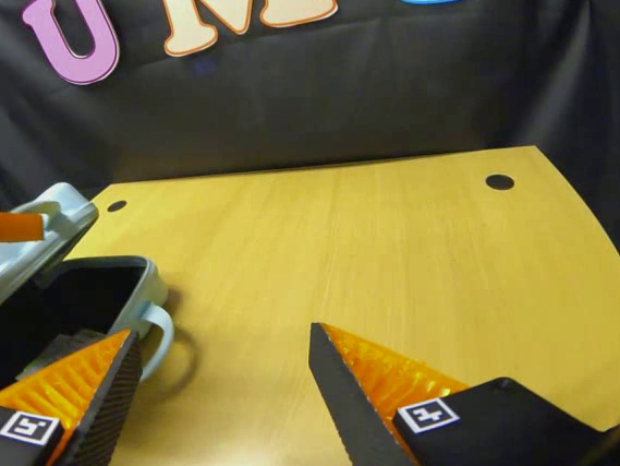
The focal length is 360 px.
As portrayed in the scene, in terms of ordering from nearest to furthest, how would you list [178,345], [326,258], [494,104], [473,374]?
[473,374] → [178,345] → [326,258] → [494,104]

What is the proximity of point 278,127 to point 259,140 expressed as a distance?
57mm

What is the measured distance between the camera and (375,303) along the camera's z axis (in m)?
0.45

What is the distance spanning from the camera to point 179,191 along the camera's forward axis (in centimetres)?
80.0

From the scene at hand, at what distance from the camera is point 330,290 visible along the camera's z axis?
1.567ft

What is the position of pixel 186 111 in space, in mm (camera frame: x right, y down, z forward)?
(-269, -308, 705)

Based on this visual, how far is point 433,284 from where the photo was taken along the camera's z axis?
45.7 centimetres

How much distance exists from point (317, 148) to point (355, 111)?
129 mm

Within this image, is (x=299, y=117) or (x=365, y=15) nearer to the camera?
(x=365, y=15)

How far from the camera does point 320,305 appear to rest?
0.46 meters

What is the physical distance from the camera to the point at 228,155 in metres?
0.78

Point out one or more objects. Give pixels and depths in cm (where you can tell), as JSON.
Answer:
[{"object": "pale blue suitcase", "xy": [1, 279]}, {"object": "wooden table", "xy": [392, 263], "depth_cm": 50.3}]

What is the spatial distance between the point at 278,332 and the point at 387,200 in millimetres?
349

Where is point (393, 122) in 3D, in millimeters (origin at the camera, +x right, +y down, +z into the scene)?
(192, -257, 711)

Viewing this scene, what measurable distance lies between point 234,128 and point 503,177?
60.0 cm

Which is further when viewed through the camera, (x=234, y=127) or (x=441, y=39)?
(x=234, y=127)

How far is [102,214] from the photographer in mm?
749

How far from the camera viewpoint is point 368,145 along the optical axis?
748mm
